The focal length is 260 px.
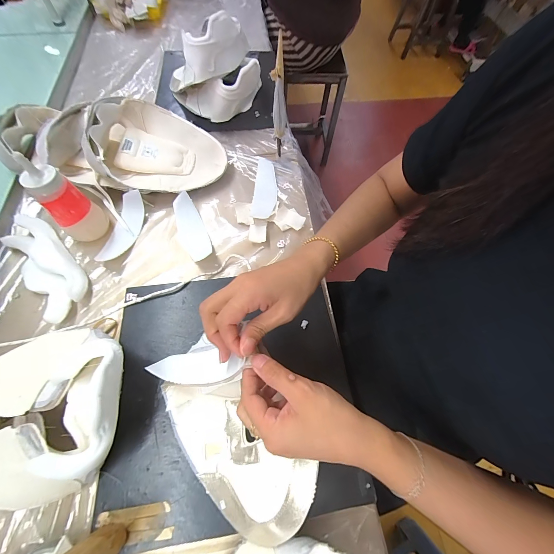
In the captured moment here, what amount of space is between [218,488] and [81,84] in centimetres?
88.2

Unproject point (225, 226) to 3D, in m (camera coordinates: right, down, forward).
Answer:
(-0.094, -0.094, 0.483)

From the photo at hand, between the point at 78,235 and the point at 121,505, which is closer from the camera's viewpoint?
the point at 121,505

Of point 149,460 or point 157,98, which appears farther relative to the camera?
point 157,98

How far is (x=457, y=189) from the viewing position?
19.5cm

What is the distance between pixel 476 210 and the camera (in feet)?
0.583

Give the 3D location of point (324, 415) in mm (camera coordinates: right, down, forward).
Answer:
(37, 107, 206)

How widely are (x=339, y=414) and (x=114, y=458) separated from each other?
0.920 ft

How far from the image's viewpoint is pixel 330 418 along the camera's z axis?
0.673ft

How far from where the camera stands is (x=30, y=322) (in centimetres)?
41.0

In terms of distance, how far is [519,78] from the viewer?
17.1cm

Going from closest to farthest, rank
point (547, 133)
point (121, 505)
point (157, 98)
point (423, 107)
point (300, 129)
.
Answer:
point (547, 133) < point (121, 505) < point (157, 98) < point (300, 129) < point (423, 107)

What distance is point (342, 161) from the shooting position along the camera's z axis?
1703mm

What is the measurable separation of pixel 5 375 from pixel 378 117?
81.54 inches

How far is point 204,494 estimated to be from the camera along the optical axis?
30.4 centimetres

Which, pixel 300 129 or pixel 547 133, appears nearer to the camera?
pixel 547 133

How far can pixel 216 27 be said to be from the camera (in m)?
0.464

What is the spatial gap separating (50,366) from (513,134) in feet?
1.560

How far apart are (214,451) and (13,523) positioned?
0.773 ft

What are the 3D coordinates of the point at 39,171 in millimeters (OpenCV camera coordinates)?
(-322, -144, 362)

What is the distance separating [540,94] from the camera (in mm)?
159

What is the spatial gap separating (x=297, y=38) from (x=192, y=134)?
2.575ft

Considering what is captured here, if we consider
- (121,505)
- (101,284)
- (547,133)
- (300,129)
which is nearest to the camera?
(547,133)
